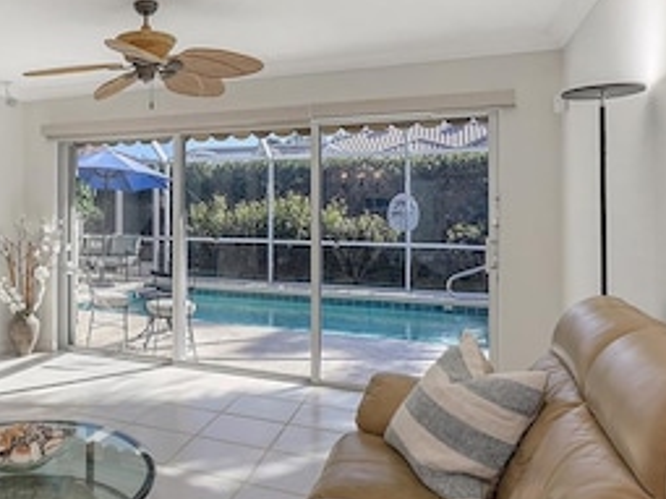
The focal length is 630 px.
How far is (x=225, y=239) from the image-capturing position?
531cm

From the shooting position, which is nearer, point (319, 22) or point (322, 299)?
point (319, 22)

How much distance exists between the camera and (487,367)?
2570mm

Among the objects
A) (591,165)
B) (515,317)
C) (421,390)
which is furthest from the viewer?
(515,317)

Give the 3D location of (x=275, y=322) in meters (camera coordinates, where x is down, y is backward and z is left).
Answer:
(0.63, -5.68, 0.56)

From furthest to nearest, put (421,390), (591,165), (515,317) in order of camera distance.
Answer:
(515,317)
(591,165)
(421,390)

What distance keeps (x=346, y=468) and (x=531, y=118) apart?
3052 millimetres

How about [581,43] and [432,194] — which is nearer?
[581,43]

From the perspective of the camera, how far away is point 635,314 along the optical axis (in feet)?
7.52

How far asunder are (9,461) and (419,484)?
1.35 metres

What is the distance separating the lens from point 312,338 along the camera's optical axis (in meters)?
4.94

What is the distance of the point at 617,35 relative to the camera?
316cm

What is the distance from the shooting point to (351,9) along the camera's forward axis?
11.7 feet

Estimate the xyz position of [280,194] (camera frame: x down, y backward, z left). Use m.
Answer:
(-0.44, -5.18, 0.47)

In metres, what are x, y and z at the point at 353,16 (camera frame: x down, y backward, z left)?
(-1.32, -3.71, -0.08)

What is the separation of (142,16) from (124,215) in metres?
2.51

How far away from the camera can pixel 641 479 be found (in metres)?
1.58

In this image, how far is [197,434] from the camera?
3675 millimetres

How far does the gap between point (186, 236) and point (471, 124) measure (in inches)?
90.5

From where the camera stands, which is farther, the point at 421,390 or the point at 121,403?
the point at 121,403

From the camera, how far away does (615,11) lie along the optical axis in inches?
126

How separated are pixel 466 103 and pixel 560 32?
0.65 metres

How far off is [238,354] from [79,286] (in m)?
1.59
